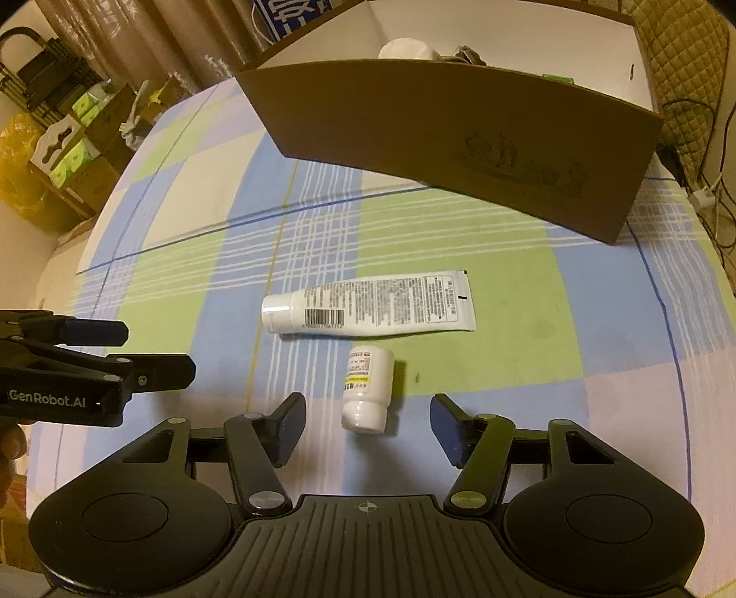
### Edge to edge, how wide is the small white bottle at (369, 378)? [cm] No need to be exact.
3 centimetres

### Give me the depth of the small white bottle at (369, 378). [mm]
189 millimetres

